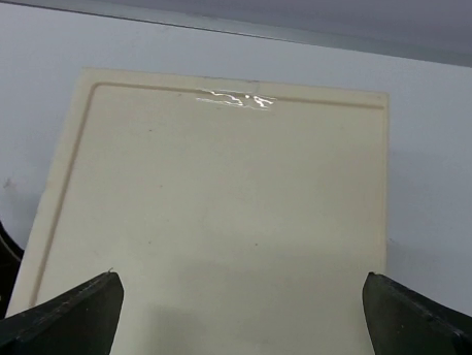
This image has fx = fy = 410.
* **the drawer box at x=223, y=267 from gripper fingertips:** 1.6 inches
